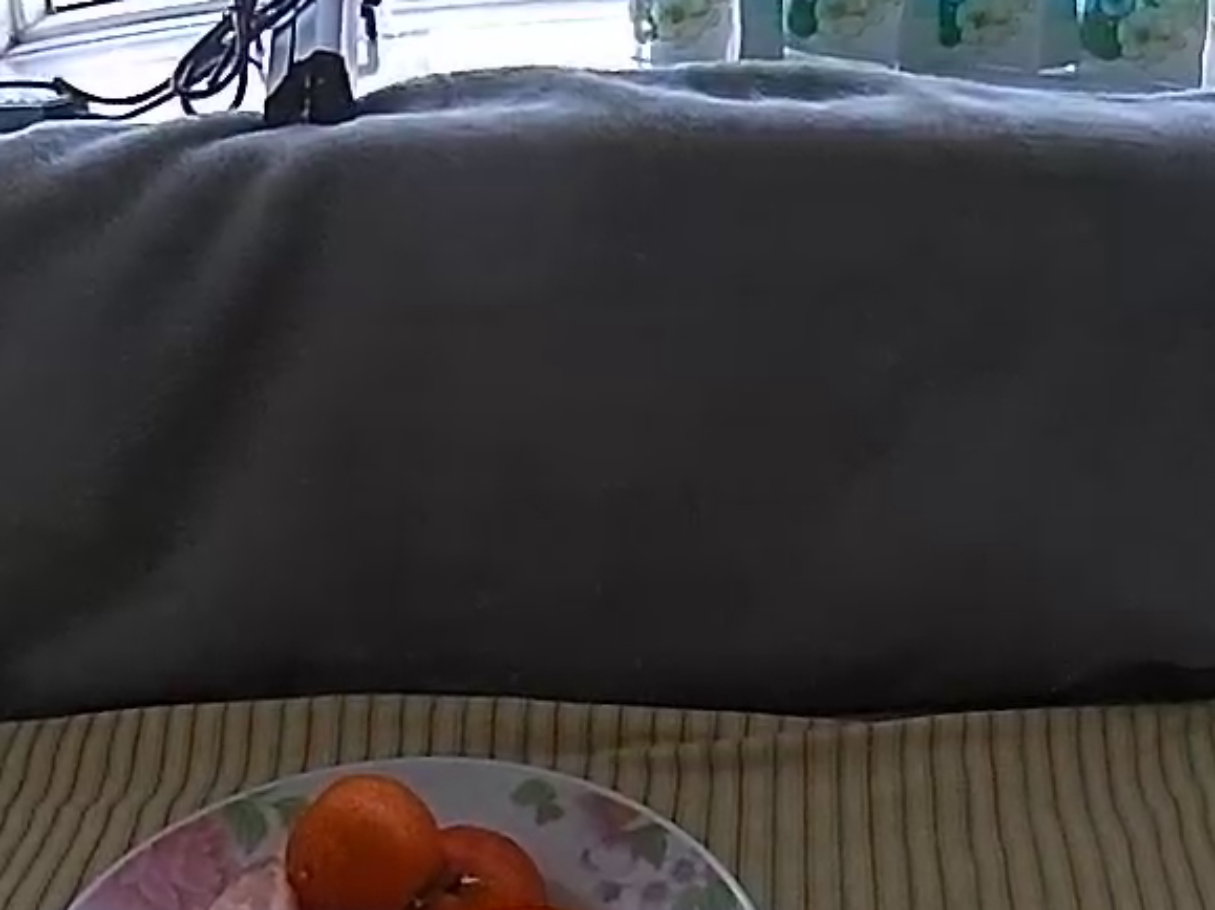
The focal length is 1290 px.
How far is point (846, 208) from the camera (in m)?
0.33
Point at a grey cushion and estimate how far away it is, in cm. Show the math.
Location: (408, 395)
Endpoints: (425, 80), (429, 692)
Size in the image = √((429 - 425)² + (692 - 80)²) = 612 px
True size ≈ 18.9 cm
Depth = focal length × true size / size in the image = 1290 × 18.9 / 612 = 39.8 cm
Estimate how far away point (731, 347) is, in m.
0.35
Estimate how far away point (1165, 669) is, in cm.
37.6
